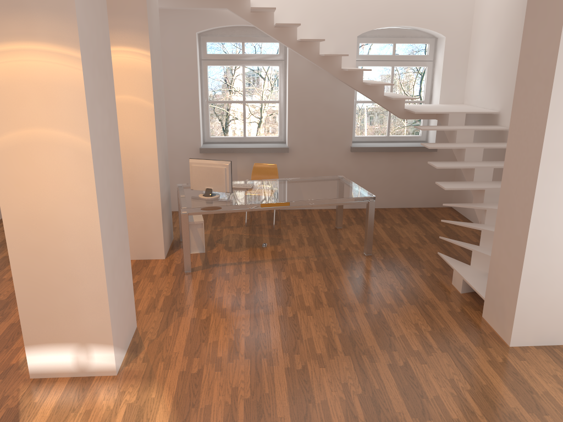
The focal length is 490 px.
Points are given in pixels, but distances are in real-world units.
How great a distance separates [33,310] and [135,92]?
2.63 m

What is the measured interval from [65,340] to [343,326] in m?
2.26

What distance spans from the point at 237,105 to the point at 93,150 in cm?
627

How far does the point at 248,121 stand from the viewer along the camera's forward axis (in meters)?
9.34

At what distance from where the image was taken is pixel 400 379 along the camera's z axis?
11.9ft

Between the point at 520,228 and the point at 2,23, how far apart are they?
3884 millimetres

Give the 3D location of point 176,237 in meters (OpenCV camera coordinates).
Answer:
(-1.40, 0.35, 6.48)

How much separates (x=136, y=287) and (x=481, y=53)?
5.52 m

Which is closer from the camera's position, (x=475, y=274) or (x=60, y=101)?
(x=60, y=101)

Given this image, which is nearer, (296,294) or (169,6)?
(296,294)

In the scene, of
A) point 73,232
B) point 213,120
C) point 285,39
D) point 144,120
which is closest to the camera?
point 73,232

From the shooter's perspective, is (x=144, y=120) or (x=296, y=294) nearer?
(x=296, y=294)

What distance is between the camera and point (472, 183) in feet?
18.1

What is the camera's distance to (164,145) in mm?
5838

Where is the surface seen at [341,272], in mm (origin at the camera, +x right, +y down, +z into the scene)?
(673, 685, 5447)

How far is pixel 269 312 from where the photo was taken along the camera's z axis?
4568 millimetres

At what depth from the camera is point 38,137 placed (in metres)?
3.10

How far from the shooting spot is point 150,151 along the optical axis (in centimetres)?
539

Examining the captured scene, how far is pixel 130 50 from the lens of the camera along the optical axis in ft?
16.6

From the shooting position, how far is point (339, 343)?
13.4 ft

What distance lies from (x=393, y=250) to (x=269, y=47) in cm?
483

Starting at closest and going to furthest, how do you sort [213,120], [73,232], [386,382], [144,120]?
[73,232] → [386,382] → [144,120] → [213,120]

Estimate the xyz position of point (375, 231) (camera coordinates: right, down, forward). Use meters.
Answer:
(1.30, 0.29, 6.74)
